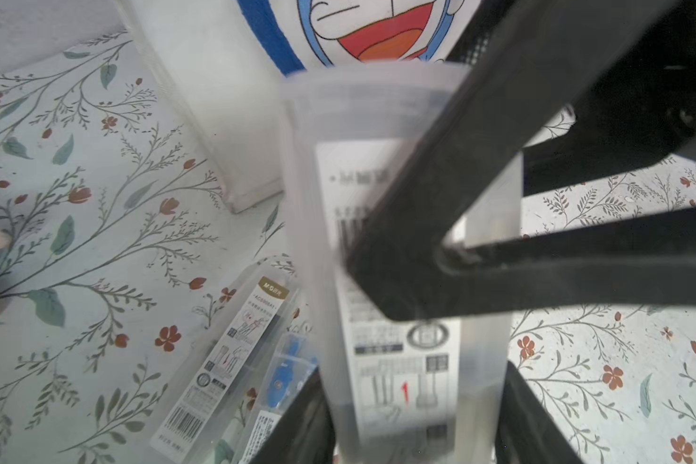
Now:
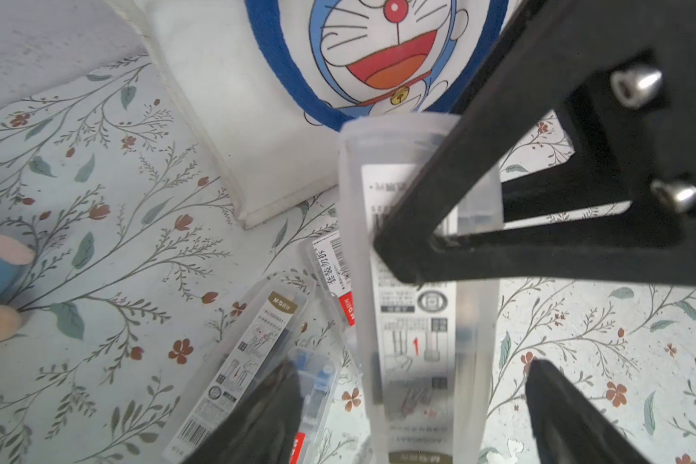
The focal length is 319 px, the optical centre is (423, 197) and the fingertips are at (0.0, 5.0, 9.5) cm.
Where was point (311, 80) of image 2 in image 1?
[301, 54]
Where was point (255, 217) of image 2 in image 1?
[244, 201]
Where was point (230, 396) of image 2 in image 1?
[220, 383]
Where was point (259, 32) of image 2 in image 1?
out of view
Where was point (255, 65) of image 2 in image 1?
[240, 35]
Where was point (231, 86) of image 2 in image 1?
[214, 58]
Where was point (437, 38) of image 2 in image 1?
[434, 12]
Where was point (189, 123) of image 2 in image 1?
[170, 100]
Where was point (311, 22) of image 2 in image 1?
out of view
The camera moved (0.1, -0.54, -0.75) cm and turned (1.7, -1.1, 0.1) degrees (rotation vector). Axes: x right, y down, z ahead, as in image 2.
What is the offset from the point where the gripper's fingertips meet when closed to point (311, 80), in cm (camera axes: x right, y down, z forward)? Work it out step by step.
Match in image 1: (301, 54)
Lens distortion: small, but non-square pixels can throw off triangulation
Depth ≈ 20.4 cm
Right of the camera ≈ -7.1 cm
Down from the camera ≈ -7.0 cm
From the fingertips = (right, down, depth) - fingertips = (-7.1, -7.0, 20.4) - (0.0, 5.0, 9.5) = (-7.1, -12.0, 10.9) cm
Between the fingers? no
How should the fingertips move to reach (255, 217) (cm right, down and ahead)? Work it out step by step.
Match in image 1: (244, 201)
Lens distortion: small
With the camera's turn undone = (244, 201) rotated by (-1.7, 1.1, -0.1) degrees = (252, 211)
Parallax in y = 211 - 217 = -6 px, too small to triangulate
Depth ≈ 28.3 cm
Right of the camera = (x - centre x) · depth / focal length = (255 - 423) · 28.3 / 319 = -14.9 cm
Down from the camera = (y - centre y) · depth / focal length = (217 - 197) · 28.3 / 319 = 1.8 cm
From the fingertips = (right, down, depth) - fingertips = (-14.9, 1.8, 28.3) - (0.0, 5.0, 9.5) = (-14.9, -3.2, 18.8) cm
Between the fingers? no
